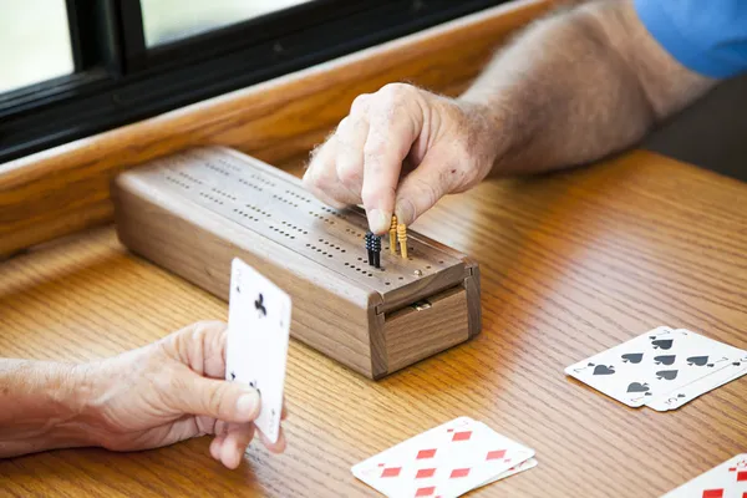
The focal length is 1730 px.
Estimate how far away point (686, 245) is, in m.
1.082
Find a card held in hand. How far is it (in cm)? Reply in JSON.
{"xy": [258, 341], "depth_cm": 83.7}
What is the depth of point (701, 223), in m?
1.111
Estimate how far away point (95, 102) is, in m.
1.174
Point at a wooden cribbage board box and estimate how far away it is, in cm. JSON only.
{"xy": [300, 257], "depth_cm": 97.8}
